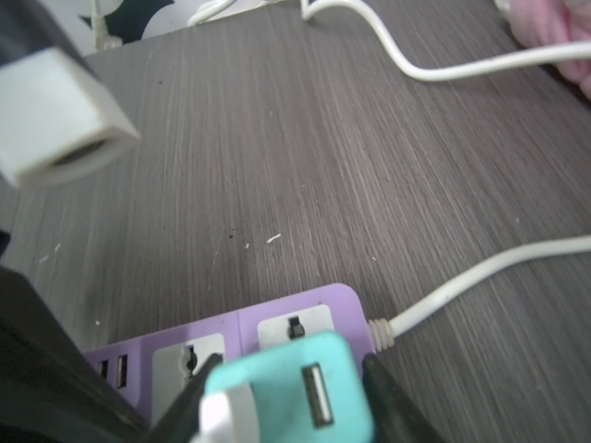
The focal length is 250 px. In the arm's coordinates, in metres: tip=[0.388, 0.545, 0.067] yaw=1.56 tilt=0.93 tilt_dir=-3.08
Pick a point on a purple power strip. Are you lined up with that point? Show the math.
Purple power strip: pixel (237, 323)
Where the gripper would land, going straight down: (310, 362)
Gap right in the image ≈ -0.029 m
Gap up in the image ≈ 0.015 m
Image right, in the arm's axes = (cos(yaw), sin(yaw)) = (cos(1.56), sin(1.56)) = (0.011, 1.000)
Image up, in the arm's axes = (-sin(yaw), cos(yaw)) = (-1.000, 0.011)
Move = gap right × image right + gap up × image up = -0.029 × (0.011, 1.000) + 0.015 × (-1.000, 0.011) = (-0.015, -0.029) m
Goal = tip + move = (0.388, 0.545) + (-0.015, -0.029) = (0.373, 0.516) m
Length of the move = √((-0.015)² + (-0.029)²) = 0.033 m
Lined up (within 0.02 m)? 0.033 ≥ 0.02, so no
